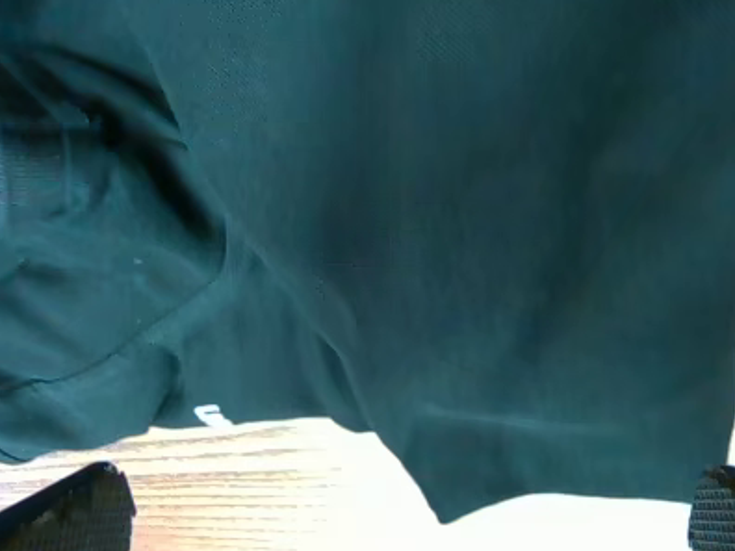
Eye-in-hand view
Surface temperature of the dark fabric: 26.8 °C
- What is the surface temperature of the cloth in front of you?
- The cloth's surface temperature is 26.8 °C.
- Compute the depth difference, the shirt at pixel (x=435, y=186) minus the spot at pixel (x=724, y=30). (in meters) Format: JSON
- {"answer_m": 0.031}
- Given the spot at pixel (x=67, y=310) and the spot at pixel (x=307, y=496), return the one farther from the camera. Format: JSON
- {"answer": "spot at pixel (x=307, y=496)"}
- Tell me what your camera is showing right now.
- A rumpled dark teal piece of fabric is spread over a brightly lit, light wooden surface, with dark textured gripper tips at the bottom corners.
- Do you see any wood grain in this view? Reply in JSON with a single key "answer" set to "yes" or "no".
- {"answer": "yes"}
